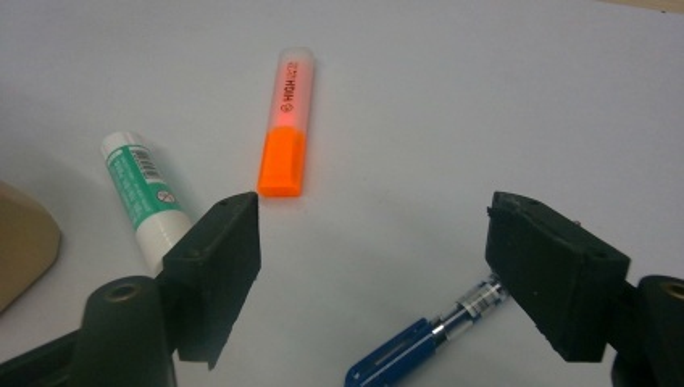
> Straight-line distance, pixel column 492, row 166 to the pen located at column 428, row 334?
about 10.4 centimetres
> Distance of the pen located at column 428, row 334 from the lens?
about 14.5 centimetres
> Next, the distance between pixel column 389, row 260 and pixel column 271, row 187.
about 7.4 centimetres
> Depth check: is pixel column 454, row 342 in front of pixel column 47, row 205 from the camera's point of view? (Y/N)
Y
> Give an estimate of the distance between pixel column 289, row 155 and pixel column 47, row 205.
about 15.1 centimetres
> Range to pixel column 389, row 260?
about 17.4 centimetres
